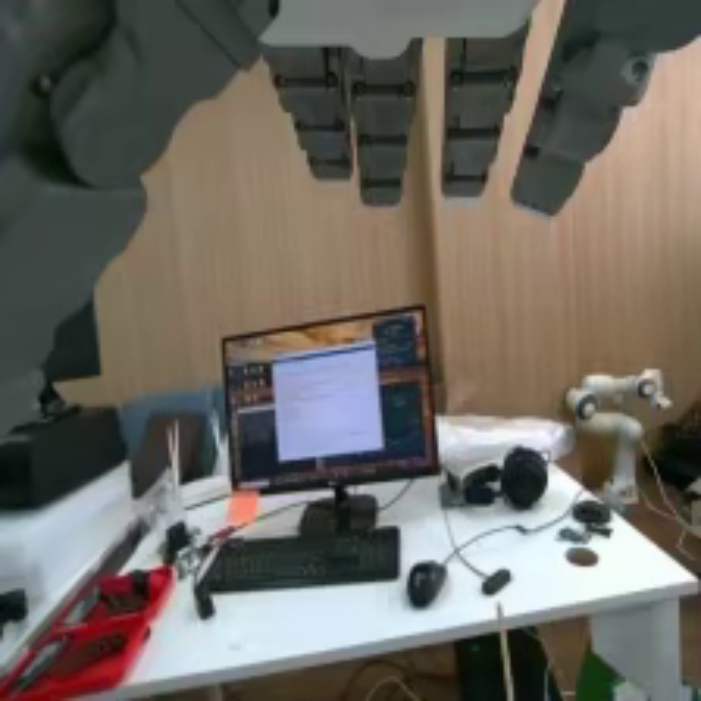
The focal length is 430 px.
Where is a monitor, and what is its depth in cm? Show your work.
Location: (333, 405)
Opposite edges: (228, 426), (434, 409)
Apparent size = √((434 − 228)² + (426 − 409)²) = 207 px
Real size ≈ 52.5 cm
Depth = focal length × real size ÷ apparent size = 430 × 52.5 ÷ 207 = 109.1 cm
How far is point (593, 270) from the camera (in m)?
2.59
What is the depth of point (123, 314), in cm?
260.6
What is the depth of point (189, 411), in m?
2.39
